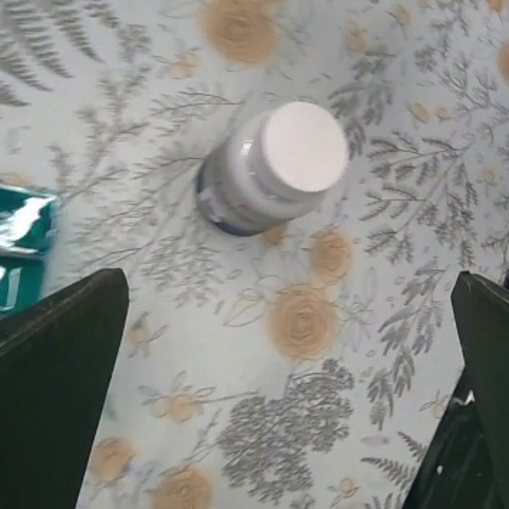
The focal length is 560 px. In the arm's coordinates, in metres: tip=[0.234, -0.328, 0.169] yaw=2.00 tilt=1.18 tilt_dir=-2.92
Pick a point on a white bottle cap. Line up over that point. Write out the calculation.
White bottle cap: pixel (301, 139)
Where the gripper would land: (164, 321)
Offset right in the image ≈ 0.031 m
Offset up in the image ≈ 0.067 m
Image right, in the arm's axes = (cos(yaw), sin(yaw)) = (cos(2.00), sin(2.00)) = (-0.416, 0.909)
Image up, in the arm's axes = (-sin(yaw), cos(yaw)) = (-0.909, -0.416)
Move = offset right × image right + offset up × image up = 0.031 × (-0.416, 0.909) + 0.067 × (-0.909, -0.416) = (-0.074, 0.000) m
New position = tip + move = (0.234, -0.328) + (-0.074, 0.000) = (0.160, -0.328) m
Distance to move = √((-0.074)² + 0.000²) = 0.074 m
Lined up before the move (within 0.02 m)? 0.074 ≥ 0.02, so no
